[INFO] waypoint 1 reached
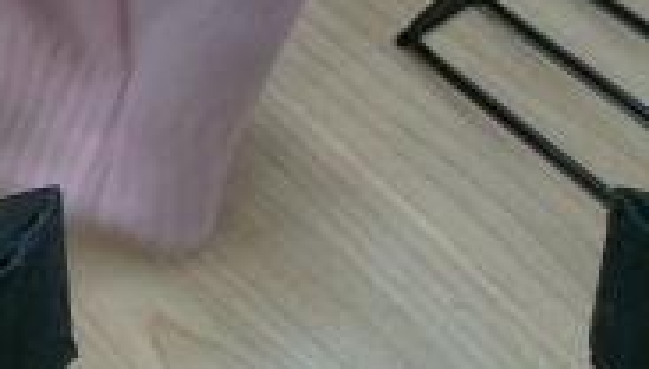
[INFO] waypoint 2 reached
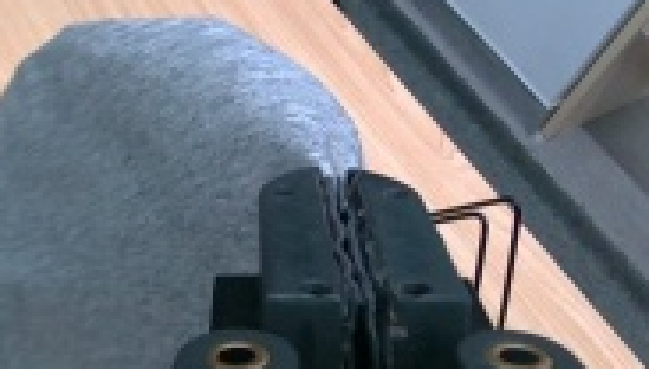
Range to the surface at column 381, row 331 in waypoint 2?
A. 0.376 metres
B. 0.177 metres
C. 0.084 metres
C. 0.084 metres
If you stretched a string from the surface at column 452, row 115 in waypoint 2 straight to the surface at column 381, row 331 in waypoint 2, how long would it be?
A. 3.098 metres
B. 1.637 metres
B. 1.637 metres
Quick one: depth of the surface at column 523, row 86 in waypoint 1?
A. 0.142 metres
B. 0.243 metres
B. 0.243 metres
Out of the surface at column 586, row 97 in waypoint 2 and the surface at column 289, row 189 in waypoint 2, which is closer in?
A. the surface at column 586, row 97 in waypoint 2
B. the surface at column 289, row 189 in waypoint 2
B. the surface at column 289, row 189 in waypoint 2
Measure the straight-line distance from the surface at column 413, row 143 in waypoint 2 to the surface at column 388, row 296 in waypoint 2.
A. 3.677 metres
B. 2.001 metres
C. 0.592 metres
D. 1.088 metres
C. 0.592 metres
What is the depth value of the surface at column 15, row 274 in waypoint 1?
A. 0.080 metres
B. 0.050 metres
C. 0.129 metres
A. 0.080 metres
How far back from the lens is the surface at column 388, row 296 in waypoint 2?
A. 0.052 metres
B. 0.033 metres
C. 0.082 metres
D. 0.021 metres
C. 0.082 metres
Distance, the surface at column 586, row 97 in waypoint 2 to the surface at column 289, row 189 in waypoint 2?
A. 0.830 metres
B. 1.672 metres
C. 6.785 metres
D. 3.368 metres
B. 1.672 metres
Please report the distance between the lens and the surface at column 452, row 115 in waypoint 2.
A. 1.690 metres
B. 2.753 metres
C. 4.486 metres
A. 1.690 metres
